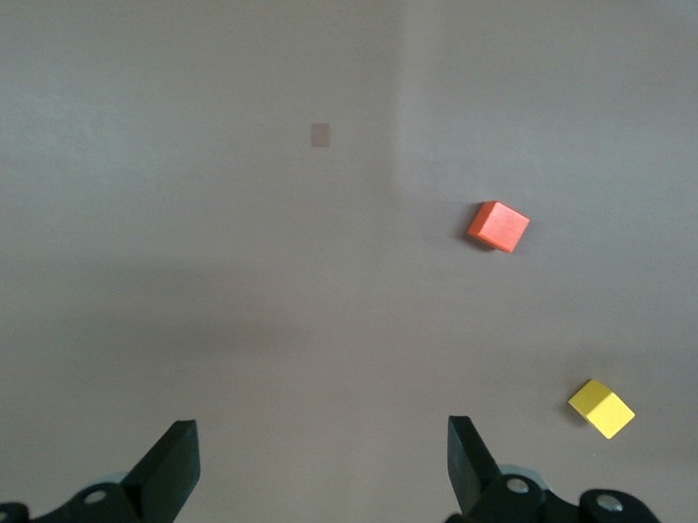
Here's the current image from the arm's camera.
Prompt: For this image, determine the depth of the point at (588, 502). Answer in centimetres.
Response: 9.7

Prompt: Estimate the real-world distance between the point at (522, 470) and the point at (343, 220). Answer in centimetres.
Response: 45.2

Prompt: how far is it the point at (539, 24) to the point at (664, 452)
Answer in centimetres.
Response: 63.5

